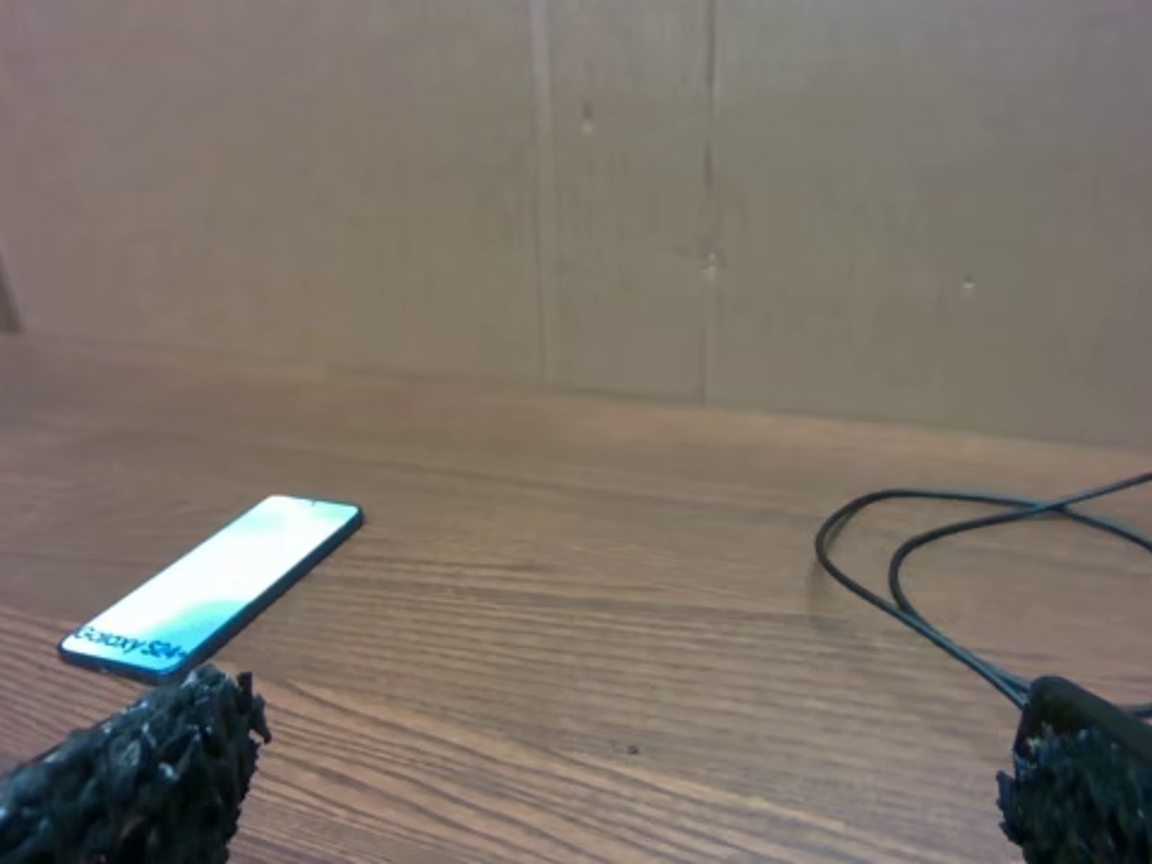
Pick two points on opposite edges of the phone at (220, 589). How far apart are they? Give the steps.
True size ≈ 15.6 cm
Endpoints: (103, 671), (344, 504)
Size in the image = √((344 - 103)² + (671 - 504)²) = 293 px
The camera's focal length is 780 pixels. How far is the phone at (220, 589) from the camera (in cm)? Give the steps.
Depth = focal length × true size / size in the image = 780 × 15.6 / 293 = 41.5 cm
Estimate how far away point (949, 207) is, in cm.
54.8
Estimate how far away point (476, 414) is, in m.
0.660
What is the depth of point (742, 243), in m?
0.603
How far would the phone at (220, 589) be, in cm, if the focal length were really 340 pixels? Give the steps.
Depth = focal length × true size / size in the image = 340 × 15.6 / 293 = 18.1 cm
